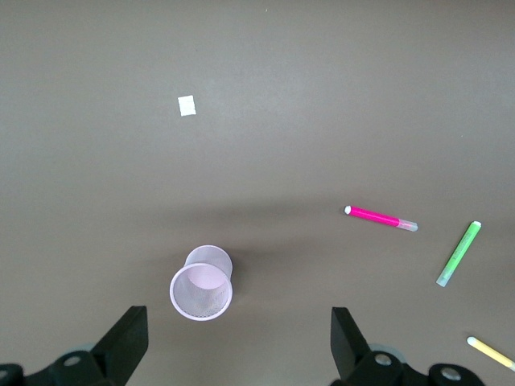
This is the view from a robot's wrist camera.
If you faced the camera, which of your ears, left or right, would be nearer to the pink marker near (x=351, y=211)? Answer: left
To give the pink marker near (x=351, y=211) more sideways clearance from the small white scrap near (x=187, y=104), which way should the pink marker near (x=351, y=211) be slid in the image, right or left? Answer: right
If this image loads line by line from the bottom up, which of the small white scrap near (x=187, y=104) or the pink marker near (x=351, y=211) appears on screen first? Answer: the pink marker
